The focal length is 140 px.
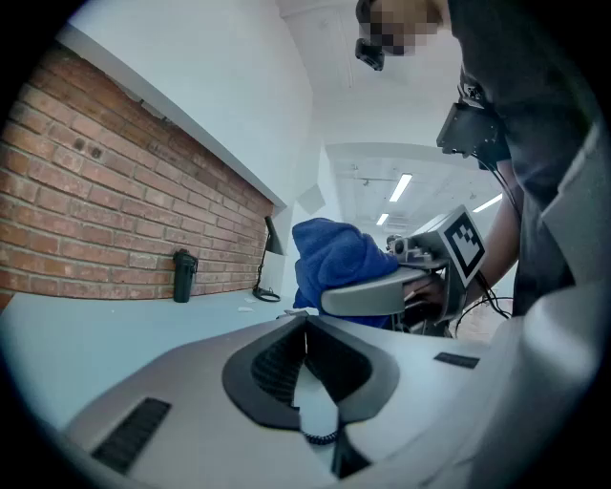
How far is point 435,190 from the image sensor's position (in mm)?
3136

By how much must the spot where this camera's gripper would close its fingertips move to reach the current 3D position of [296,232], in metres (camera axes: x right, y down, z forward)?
(-0.017, -0.065, 0.043)

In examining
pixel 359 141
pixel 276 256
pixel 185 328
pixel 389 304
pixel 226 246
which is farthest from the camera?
pixel 359 141

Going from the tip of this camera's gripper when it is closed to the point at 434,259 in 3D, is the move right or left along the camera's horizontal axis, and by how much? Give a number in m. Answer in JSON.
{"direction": "right", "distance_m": 0.118}

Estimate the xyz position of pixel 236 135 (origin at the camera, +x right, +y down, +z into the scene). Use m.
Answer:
(-0.326, -0.517, 0.552)

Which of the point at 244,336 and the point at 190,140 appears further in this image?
the point at 190,140

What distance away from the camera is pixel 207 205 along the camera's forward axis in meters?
0.613

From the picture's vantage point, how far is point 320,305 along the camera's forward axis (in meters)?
0.134

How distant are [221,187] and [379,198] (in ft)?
15.216

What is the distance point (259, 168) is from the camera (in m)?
0.753

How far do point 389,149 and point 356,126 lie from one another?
42.1 cm

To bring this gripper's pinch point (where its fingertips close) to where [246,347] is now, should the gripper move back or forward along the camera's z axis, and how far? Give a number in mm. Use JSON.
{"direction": "back", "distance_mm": 47}

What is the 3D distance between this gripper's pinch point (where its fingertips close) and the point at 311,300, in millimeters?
30

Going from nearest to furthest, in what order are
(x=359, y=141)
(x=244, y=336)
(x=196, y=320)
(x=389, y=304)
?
(x=244, y=336) → (x=389, y=304) → (x=196, y=320) → (x=359, y=141)

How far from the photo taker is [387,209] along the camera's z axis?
477.7cm

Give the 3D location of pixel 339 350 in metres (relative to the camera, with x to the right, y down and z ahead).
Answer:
(0.019, 0.060, 0.069)

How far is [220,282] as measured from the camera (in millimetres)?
725

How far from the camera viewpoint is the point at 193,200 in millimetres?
537

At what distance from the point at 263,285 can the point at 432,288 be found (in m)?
1.075

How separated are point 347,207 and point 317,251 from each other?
5299mm

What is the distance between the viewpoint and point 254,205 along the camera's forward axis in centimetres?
94.2

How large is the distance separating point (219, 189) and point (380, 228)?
5.837 meters

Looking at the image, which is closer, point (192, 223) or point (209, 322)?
point (209, 322)

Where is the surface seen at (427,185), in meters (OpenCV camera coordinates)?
(3.321, -1.576, 3.074)

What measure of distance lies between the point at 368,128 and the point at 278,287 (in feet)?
5.793

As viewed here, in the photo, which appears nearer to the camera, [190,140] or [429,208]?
[190,140]

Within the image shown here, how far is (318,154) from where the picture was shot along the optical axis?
1193 mm
